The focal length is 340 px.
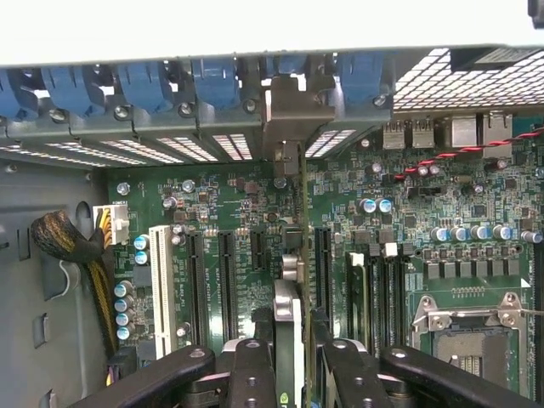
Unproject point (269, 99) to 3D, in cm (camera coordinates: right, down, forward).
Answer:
(0.0, -3.3, 10.2)

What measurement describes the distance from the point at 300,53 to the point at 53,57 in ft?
0.16

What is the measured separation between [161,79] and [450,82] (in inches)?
4.48

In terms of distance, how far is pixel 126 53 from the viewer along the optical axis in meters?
0.06

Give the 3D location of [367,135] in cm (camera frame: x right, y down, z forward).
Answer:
(5.9, -4.4, 20.4)

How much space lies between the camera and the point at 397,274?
0.21m

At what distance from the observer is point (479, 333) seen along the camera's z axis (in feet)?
0.71

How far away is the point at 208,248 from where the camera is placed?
0.709ft

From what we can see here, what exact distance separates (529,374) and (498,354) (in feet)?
0.09

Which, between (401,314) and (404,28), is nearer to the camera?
(404,28)

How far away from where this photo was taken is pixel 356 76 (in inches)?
3.61

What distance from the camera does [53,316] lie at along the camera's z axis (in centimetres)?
16.7

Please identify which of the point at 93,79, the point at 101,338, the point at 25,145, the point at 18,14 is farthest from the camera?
the point at 101,338

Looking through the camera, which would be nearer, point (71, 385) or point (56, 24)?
point (56, 24)

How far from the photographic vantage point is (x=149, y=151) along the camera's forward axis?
0.494 feet

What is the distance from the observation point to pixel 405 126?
200mm

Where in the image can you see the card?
[290,314]

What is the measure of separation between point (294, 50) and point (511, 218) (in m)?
0.22
